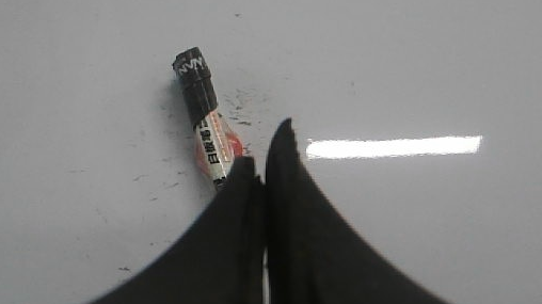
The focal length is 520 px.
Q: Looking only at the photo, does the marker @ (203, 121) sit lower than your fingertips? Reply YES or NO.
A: NO
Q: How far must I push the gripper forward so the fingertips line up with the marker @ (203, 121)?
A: Approximately 18.6 cm
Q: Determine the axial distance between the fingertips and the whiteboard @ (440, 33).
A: Approximately 23.6 cm
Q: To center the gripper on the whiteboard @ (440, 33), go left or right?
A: Right
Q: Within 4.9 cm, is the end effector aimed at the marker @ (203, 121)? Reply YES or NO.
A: NO
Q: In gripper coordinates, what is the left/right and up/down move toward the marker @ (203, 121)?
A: 3.6 cm left and 6.3 cm down
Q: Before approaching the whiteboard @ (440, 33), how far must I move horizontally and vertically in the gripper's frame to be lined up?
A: 11.6 cm right and 2.4 cm down
